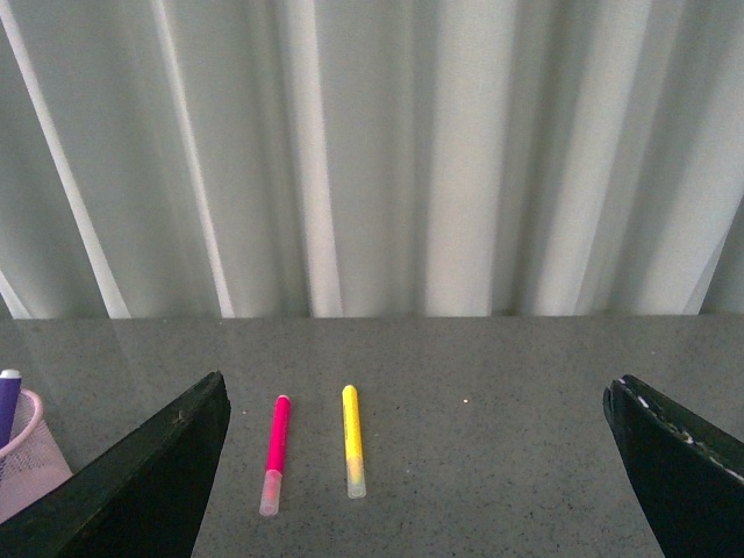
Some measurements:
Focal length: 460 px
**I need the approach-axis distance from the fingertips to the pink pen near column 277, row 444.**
That'd be 229 mm.

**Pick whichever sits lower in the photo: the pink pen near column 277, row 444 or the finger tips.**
The pink pen near column 277, row 444 is lower in the photo.

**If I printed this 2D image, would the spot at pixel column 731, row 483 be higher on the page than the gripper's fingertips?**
No.

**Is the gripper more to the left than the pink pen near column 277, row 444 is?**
no

